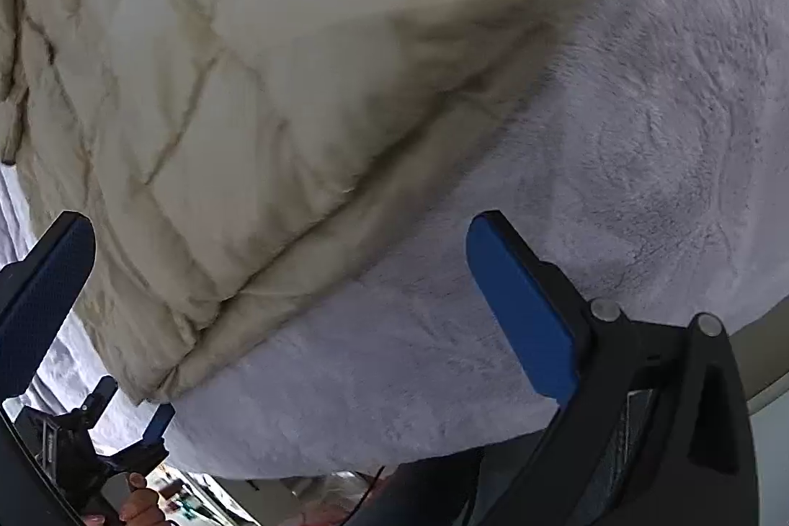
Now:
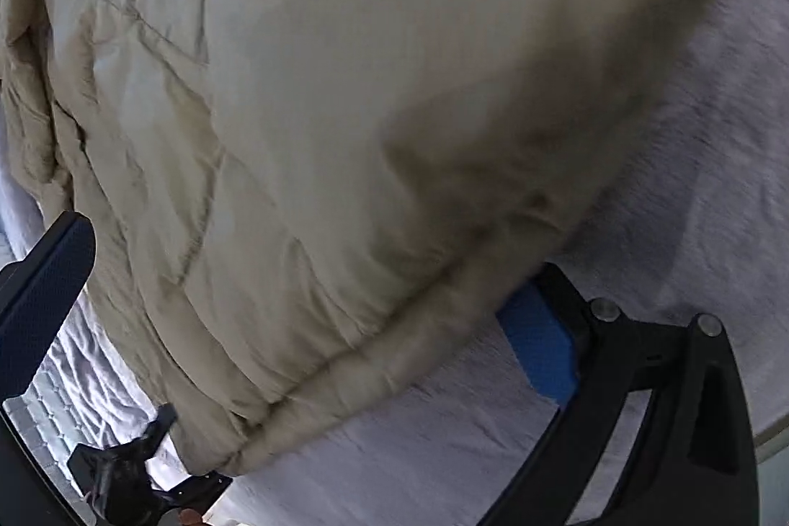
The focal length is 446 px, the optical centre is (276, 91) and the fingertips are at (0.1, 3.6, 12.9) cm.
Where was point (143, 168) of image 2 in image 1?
[120, 77]
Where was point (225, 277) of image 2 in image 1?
[204, 164]
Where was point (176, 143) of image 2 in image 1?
[171, 46]
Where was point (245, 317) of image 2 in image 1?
[221, 200]
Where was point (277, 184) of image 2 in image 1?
[276, 71]
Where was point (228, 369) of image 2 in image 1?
[186, 266]
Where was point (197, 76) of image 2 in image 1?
out of view
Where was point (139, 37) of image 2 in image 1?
out of view
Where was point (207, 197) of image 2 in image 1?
[194, 95]
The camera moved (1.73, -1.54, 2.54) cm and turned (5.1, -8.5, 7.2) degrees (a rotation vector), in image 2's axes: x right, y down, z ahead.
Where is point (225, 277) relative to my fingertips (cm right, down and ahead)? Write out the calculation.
Same point in image 1: (204, 164)
Lens distortion: too large to triangulate
Depth by eye: about 12.5 cm
Right of the camera: about -1.5 cm
Down from the camera: about 5.6 cm
From the fingertips = (right, down, depth) - fingertips = (-1.5, 5.6, 12.5) - (0.1, 3.6, 12.9) = (-1.6, 2.0, -0.4) cm
If I closed now, would that point be between the fingertips? maybe
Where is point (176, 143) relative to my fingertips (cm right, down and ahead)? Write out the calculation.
Same point in image 1: (171, 46)
Lens distortion: small
Without the rotation = (171, 46) rotated by (-5.1, 8.5, -7.2) degrees = (237, 95)
Disparity in x = 237 - 176 = 61 px
Pixels from centre = 237 - 276 = -39 px
Depth = (focal length * move right - pixels from centre * move ahead) / disparity = (446 * 1.73 - (-39) * 2.54) / 61 = (771.58 - (-99.06)) / 61 = 870.64 / 61 = 14.3 cm
Right of the camera = (x - centre x) * depth / focal length = (176 - 276) * 14.3 / 446 = -3.2 cm
Down from the camera = (y - centre y) * depth / focal length = (143 - 91) * 14.3 / 446 = 1.7 cm
From the fingertips = (right, down, depth) - fingertips = (-3.2, 1.7, 14.3) - (0.1, 3.6, 12.9) = (-3.3, -1.9, 1.4) cm
If I closed now, would that point be between the fingertips? no
